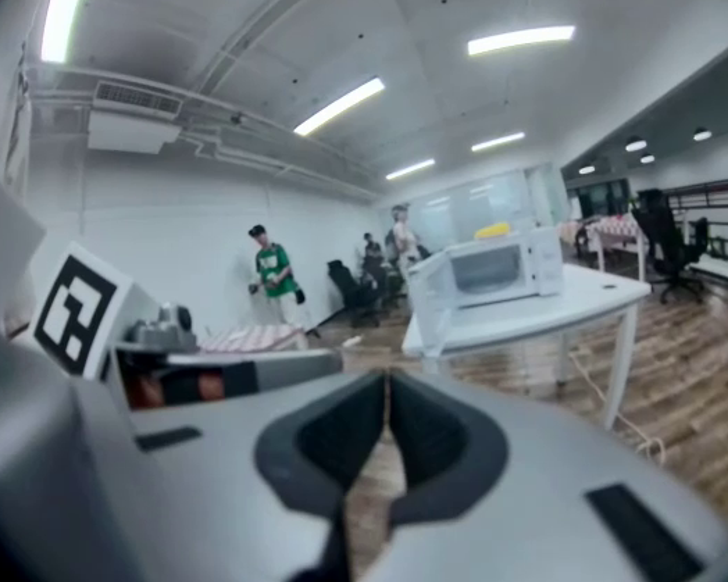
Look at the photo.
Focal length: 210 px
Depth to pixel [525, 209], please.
4.24 metres
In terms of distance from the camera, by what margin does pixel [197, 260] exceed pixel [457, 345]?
1.71 metres
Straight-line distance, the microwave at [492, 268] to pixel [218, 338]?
1.92 metres
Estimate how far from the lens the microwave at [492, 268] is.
0.91 metres
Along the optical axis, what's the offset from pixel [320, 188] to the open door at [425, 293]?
-3.95 metres
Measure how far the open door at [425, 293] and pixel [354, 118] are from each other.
4.35 metres
